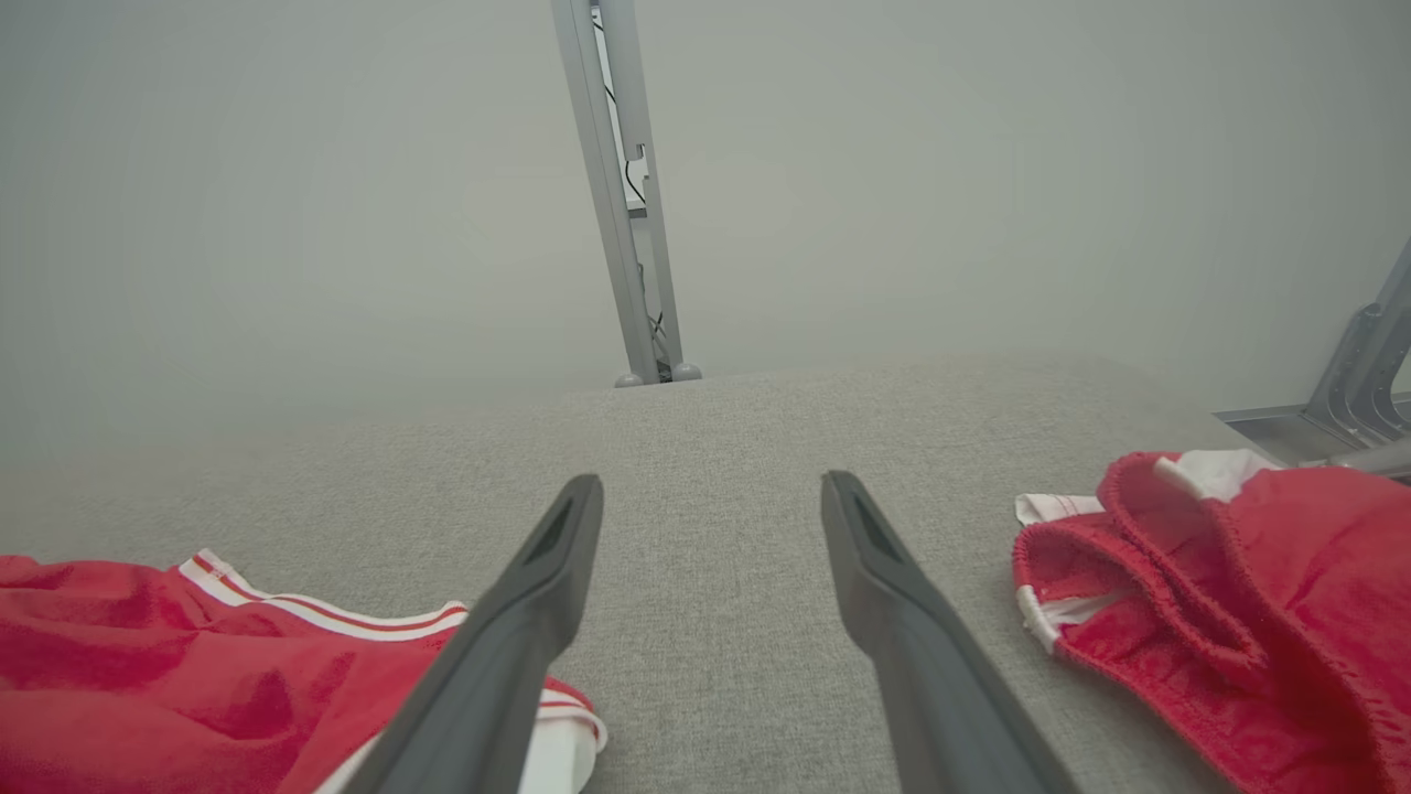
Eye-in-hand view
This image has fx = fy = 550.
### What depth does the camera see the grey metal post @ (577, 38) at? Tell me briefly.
Roughly 53.3 centimeters from the viewpoint.

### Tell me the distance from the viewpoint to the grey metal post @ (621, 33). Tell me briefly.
It's roughly 53.5 centimeters from the lens.

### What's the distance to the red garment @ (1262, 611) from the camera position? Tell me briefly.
Around 15.2 centimeters.

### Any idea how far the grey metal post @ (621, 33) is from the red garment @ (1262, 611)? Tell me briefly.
That's roughly 64.4 centimeters.

